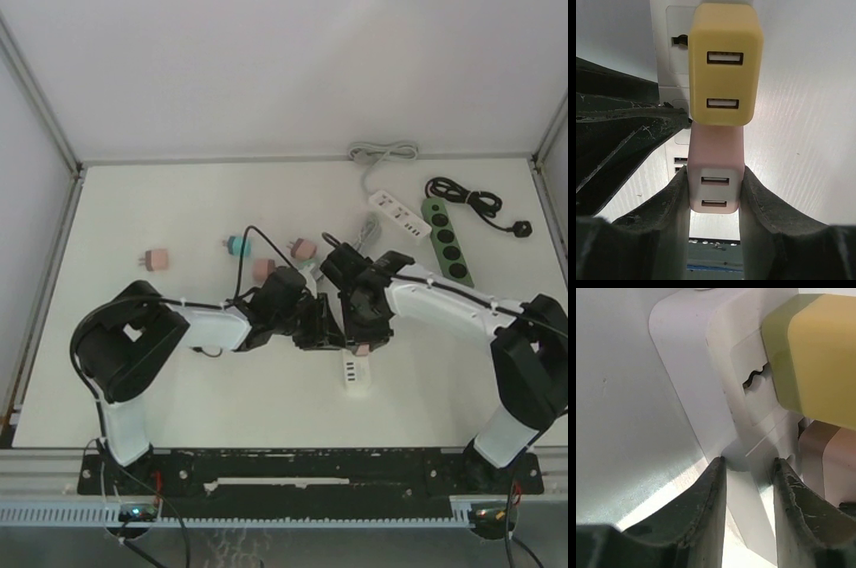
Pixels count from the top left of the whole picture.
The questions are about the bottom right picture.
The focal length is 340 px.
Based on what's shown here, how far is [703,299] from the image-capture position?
0.108m

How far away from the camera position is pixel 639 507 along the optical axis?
140 millimetres

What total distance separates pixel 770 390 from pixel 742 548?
0.376 ft

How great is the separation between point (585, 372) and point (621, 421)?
0.022m

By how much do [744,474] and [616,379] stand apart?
6.1 centimetres

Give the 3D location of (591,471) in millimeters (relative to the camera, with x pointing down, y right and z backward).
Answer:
(15, -42, -121)

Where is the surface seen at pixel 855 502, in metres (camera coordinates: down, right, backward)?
(0.031, 0.058, -0.135)

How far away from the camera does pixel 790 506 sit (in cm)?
8.8

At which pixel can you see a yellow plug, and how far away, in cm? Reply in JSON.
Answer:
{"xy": [843, 359], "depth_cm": 9.7}

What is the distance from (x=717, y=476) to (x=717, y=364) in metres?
0.039

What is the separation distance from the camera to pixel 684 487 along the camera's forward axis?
154 millimetres

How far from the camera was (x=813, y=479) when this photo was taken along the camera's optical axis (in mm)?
150

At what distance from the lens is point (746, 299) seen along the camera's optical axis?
10.6cm

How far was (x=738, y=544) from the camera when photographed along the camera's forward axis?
0.646ft

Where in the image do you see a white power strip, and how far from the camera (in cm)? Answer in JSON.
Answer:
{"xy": [694, 336], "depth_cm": 10.5}

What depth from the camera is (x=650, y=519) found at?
0.084m

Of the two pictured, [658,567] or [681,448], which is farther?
[681,448]

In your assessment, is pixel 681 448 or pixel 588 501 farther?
pixel 681 448

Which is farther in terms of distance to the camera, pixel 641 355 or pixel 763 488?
pixel 763 488
